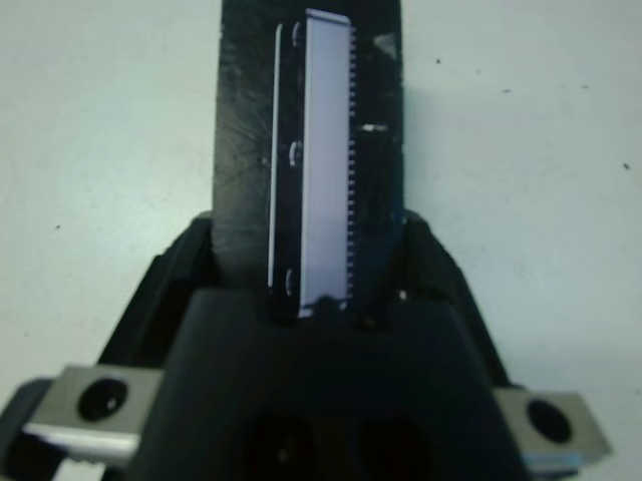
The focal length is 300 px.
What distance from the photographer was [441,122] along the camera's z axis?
0.465 feet

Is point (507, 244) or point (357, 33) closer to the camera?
point (357, 33)

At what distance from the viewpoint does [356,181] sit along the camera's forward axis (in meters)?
0.09

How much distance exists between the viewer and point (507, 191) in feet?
0.45

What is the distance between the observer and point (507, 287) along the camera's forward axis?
5.08 inches

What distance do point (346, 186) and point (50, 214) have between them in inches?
4.97

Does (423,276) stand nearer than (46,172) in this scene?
Yes

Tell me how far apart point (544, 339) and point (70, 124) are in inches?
9.04

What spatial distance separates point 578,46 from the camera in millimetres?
148

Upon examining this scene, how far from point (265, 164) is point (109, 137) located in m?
0.09

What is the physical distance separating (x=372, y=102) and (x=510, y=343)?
0.11 metres

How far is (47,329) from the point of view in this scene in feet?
0.38

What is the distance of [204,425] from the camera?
0.04m

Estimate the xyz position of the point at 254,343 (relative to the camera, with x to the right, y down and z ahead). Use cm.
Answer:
(-0.9, 1.7, 5.0)

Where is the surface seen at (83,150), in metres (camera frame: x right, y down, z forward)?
(-0.099, -0.041, 0.130)

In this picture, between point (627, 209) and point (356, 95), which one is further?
point (627, 209)

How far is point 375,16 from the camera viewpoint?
0.09m

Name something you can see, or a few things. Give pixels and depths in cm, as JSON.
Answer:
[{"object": "lid", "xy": [326, 170], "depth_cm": 8.6}]
